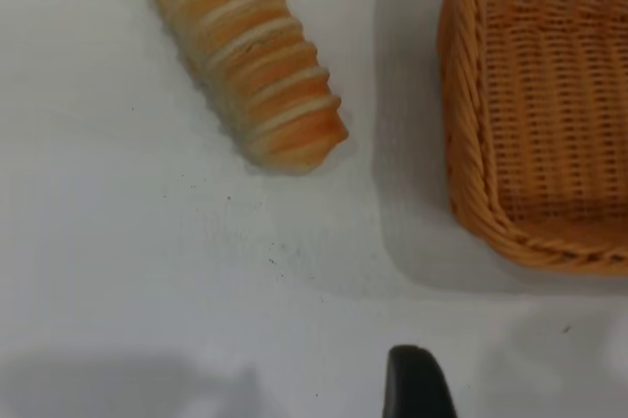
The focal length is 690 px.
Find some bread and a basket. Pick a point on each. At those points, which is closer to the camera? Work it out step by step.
Bread: at (247, 50), depth ≈ 31.1 cm
Basket: at (535, 35), depth ≈ 39.5 cm
Depths: 31.1 < 39.5
Answer: bread
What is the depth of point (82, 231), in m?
0.326
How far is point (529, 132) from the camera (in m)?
0.380
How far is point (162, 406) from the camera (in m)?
0.312
